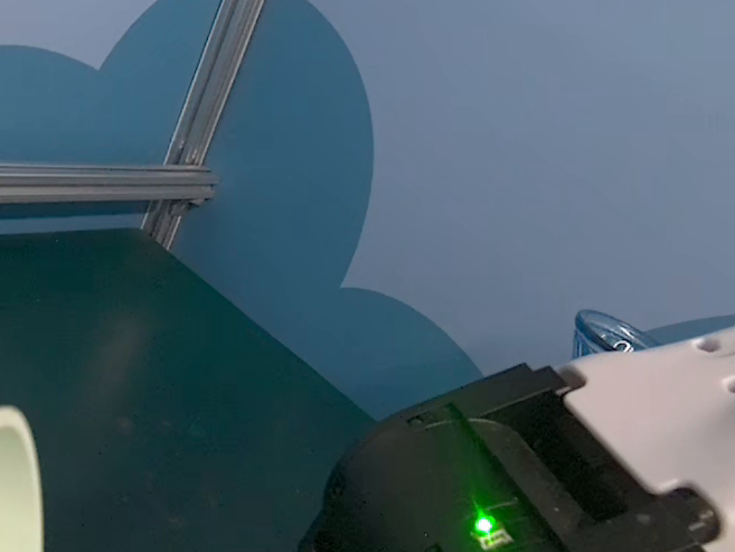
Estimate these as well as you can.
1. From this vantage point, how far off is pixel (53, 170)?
About 72.6 cm from the camera.
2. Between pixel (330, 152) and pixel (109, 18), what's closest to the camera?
The closer one is pixel (109, 18).
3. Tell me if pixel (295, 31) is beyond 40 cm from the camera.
Yes
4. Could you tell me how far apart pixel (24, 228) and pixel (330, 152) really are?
Looks like 35.5 cm.
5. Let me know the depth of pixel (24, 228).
77.5 cm, roughly.
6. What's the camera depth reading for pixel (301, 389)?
Maybe 79.9 cm.
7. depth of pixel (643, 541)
I'd estimate 18.3 cm.
